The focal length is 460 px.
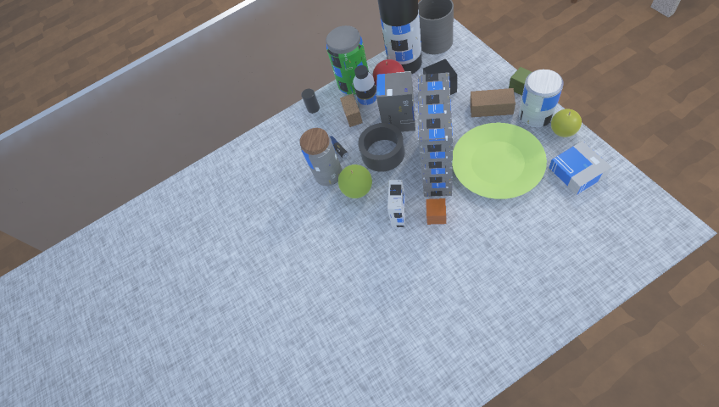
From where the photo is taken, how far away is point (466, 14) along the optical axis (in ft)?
7.09

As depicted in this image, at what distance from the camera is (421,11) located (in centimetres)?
114.4

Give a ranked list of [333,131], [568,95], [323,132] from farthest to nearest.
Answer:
[568,95] > [333,131] > [323,132]

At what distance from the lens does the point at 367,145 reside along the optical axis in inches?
41.55

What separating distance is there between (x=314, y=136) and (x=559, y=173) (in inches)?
19.96

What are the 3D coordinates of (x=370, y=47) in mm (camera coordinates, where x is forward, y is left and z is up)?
(1548, -36, 527)

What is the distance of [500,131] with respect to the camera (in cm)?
101.4

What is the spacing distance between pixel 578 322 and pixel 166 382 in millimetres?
778

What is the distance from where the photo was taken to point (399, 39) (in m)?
1.05

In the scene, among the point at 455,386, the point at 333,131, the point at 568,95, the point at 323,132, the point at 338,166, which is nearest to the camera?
the point at 455,386

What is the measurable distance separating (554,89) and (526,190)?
0.691 feet

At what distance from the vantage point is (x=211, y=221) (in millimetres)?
1045

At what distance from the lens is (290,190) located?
104.9 cm

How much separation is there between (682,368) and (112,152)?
176.0cm

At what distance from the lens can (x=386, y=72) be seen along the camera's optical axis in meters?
1.08

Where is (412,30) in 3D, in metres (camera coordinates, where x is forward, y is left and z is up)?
(1.043, -0.121, 0.394)

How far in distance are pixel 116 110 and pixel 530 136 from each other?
3.440 ft

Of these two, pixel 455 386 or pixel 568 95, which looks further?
pixel 568 95

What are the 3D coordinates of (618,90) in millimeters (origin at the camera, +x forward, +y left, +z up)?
(1817, -1030, 450)

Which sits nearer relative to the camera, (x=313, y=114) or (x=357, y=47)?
(x=357, y=47)

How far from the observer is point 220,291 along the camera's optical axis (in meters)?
0.96

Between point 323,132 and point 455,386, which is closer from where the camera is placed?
point 455,386

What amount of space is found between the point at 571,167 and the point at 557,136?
0.11 meters
